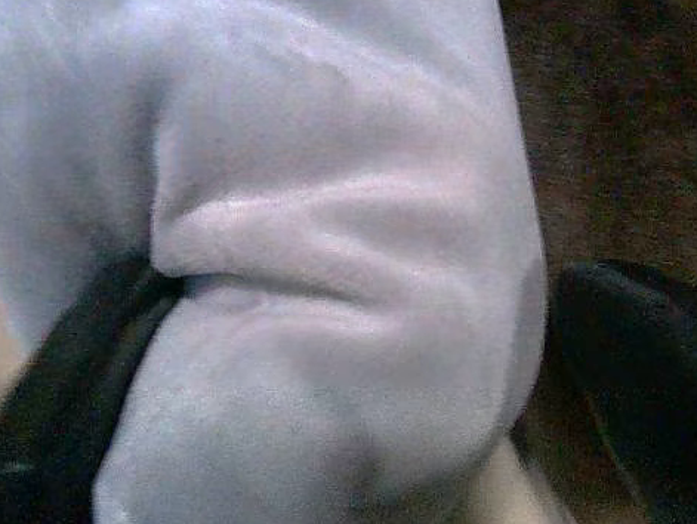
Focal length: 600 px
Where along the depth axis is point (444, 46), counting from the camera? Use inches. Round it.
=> Around 4 inches.
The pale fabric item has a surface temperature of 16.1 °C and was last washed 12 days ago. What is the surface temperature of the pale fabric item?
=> Its surface temperature is 16.1 °C.
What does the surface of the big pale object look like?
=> It looks like smooth, soft fabric with folds and wrinkles running across it.
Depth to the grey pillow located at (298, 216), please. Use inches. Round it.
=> 3 inches from the camera.
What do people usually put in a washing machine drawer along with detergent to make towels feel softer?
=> Fabric softener
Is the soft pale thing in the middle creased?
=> Yes, it has several clear creases.
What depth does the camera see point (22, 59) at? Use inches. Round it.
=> It's roughly 3 inches from the lens.
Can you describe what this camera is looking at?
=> A pale, soft-looking cushion or bundle of fabric fills most of the view, with deep creases running across it. Dark gripper fingers reach in from the left and right, and the one on the left is pressed up against the fabric. Behind it on the right is a dark brown surface.
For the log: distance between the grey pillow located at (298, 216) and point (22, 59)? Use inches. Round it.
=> The distance is about 2 inches.
